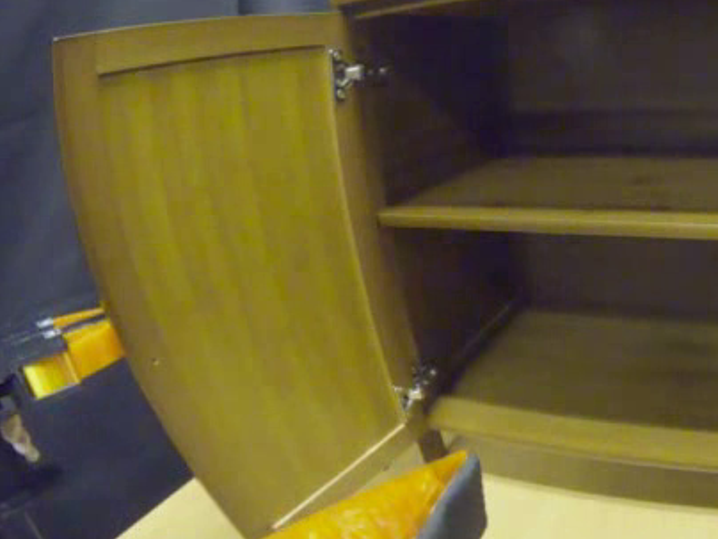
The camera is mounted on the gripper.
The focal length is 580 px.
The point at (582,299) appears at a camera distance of 83.1 cm.
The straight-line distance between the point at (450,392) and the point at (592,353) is 20.7 cm.
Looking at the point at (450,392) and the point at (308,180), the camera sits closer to the point at (308,180).
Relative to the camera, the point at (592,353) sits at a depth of 72.3 cm.
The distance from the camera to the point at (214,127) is 43.5 cm.
